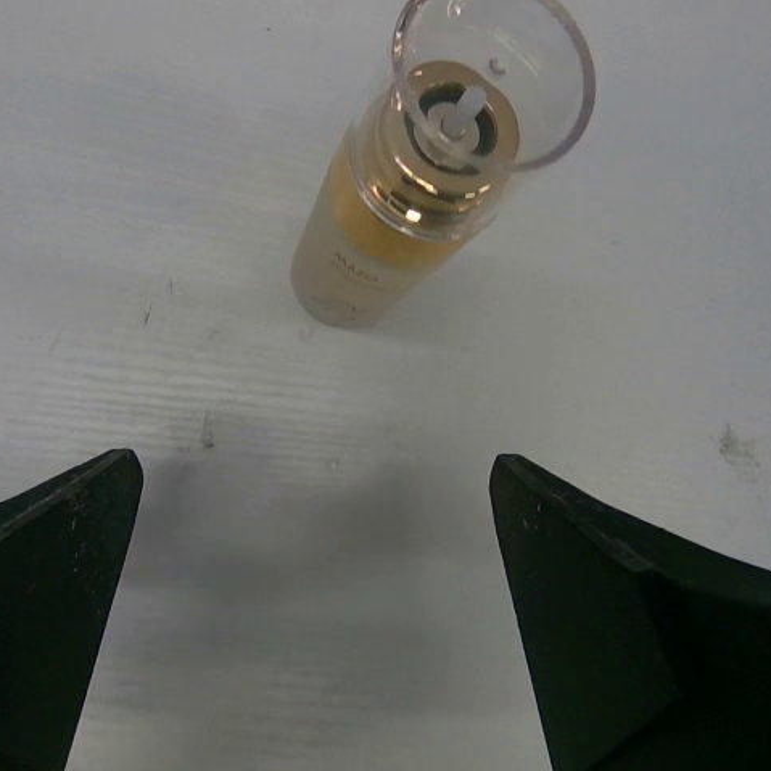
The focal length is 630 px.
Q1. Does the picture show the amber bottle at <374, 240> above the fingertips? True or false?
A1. true

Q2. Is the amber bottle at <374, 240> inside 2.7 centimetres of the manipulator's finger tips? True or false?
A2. false

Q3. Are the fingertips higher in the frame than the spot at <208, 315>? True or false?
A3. false

